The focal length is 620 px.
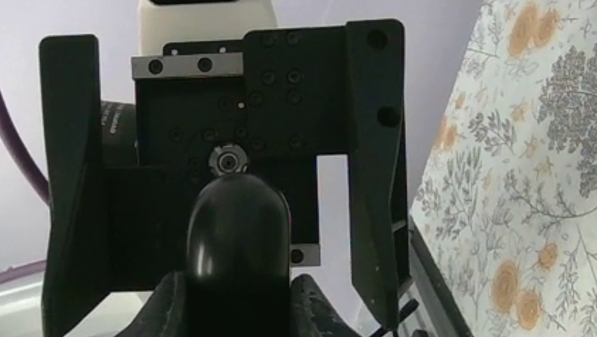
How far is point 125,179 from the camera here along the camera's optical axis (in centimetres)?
23.9

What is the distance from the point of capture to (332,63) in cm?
24.2

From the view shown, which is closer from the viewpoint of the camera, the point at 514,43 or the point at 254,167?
the point at 254,167

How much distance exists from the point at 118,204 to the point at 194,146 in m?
0.04

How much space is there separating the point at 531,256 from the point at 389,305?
0.30m

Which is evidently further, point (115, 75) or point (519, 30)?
point (115, 75)

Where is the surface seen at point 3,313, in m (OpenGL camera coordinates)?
(-0.203, -0.100, -0.398)

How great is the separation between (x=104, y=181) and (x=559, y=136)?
33.3 cm

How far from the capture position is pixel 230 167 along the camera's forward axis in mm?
251

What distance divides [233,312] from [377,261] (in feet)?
0.19

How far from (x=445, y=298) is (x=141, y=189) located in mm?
396

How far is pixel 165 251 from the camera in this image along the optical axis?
24.0 centimetres

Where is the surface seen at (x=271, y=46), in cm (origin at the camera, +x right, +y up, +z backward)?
(-1.1, 4.7, -23.9)

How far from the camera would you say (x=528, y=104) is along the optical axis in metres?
0.50

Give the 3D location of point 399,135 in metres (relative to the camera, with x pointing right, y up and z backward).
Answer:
(0.033, 0.011, -0.209)

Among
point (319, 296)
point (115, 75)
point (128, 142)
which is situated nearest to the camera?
point (319, 296)

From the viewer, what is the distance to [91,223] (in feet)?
0.69

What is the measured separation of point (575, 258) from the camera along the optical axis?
38.9 centimetres

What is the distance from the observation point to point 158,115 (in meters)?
0.25

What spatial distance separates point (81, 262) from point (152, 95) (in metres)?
0.08

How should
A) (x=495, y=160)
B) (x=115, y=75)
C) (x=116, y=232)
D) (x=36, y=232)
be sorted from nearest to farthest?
(x=116, y=232) < (x=495, y=160) < (x=115, y=75) < (x=36, y=232)

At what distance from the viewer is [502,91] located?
21.77 inches
